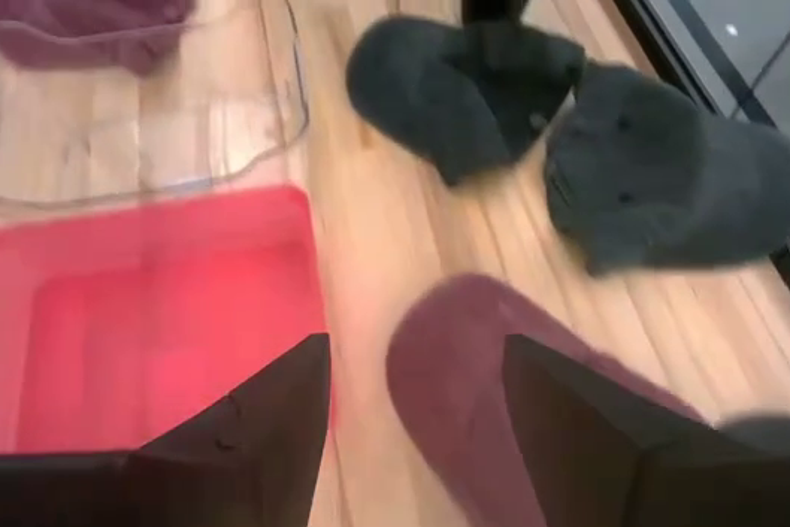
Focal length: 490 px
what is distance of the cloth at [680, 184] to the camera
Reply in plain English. 38.3 centimetres or so.
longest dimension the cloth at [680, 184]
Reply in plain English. It's 20.4 centimetres long.
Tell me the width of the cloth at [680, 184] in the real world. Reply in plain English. 13.7 centimetres, roughly.
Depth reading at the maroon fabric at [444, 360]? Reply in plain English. Its depth is about 33.9 centimetres.
